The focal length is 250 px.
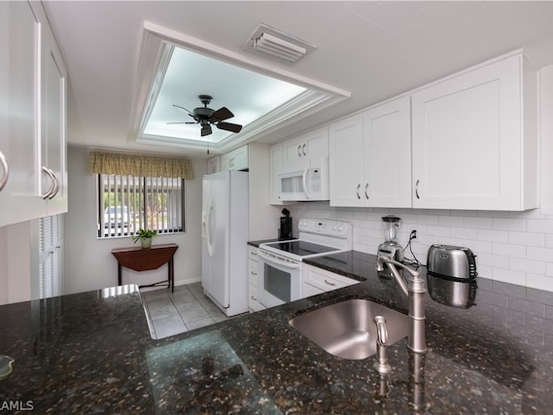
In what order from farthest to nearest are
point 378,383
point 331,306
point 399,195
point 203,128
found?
point 203,128
point 399,195
point 331,306
point 378,383

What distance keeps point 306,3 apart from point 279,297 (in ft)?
7.97

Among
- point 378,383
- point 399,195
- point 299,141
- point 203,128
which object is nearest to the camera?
point 378,383

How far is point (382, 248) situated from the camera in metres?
2.12

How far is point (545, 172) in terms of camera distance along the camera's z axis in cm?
149

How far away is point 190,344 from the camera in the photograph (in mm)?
905

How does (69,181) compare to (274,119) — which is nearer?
(274,119)

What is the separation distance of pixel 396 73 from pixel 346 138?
30.6 inches

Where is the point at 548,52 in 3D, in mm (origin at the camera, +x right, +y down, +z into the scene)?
(1458, -828, 1359)

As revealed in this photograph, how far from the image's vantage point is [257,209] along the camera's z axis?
11.4ft

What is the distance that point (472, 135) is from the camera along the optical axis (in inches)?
59.7

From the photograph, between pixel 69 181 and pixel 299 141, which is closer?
pixel 299 141

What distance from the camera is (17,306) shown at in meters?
1.24

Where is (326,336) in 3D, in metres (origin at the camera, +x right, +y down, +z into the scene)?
(0.25, 0.64, 1.26)

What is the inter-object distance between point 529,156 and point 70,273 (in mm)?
5193

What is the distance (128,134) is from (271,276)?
239cm

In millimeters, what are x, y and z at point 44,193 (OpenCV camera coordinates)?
(-814, -48, 884)

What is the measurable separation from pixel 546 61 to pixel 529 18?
1.75 feet

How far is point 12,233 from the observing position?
5.62 ft

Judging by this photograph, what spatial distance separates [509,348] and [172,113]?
125 inches

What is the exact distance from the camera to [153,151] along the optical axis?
3960 millimetres

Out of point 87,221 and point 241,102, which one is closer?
point 241,102

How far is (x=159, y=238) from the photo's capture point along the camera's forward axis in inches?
172
